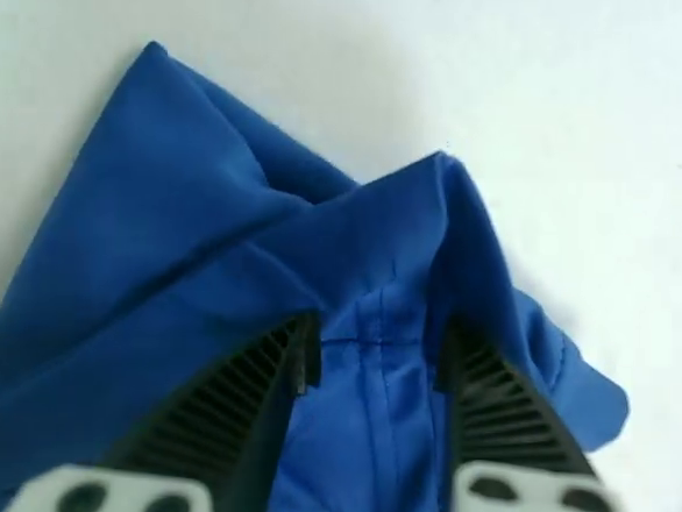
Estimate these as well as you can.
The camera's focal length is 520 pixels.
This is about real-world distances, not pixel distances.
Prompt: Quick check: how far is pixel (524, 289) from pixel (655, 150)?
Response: Between pixel (524, 289) and pixel (655, 150), the distance is 5.4 cm.

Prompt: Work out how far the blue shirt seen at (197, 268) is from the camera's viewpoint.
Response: The distance from the camera to the blue shirt seen at (197, 268) is 14.0 cm.

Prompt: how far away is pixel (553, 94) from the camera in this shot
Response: The camera sees pixel (553, 94) at a depth of 14.8 cm.

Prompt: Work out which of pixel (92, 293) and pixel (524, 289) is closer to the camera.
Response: In the comparison between pixel (92, 293) and pixel (524, 289), the closer to the camera is pixel (92, 293).

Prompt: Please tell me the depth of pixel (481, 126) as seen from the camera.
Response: The range from the camera to pixel (481, 126) is 15.1 cm.

